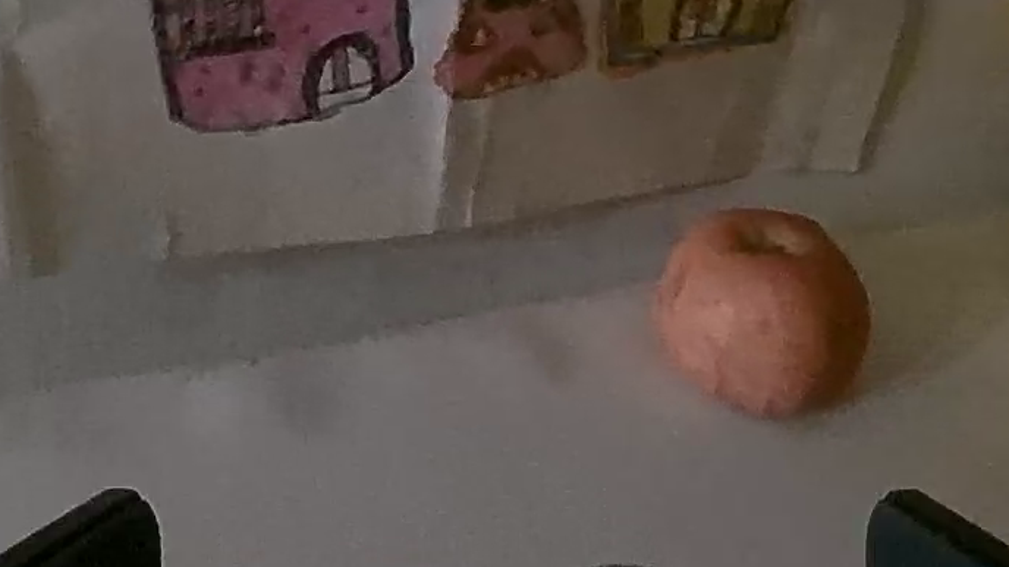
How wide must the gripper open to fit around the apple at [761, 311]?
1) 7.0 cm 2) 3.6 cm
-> 1) 7.0 cm
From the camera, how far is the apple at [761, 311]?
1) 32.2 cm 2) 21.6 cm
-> 1) 32.2 cm
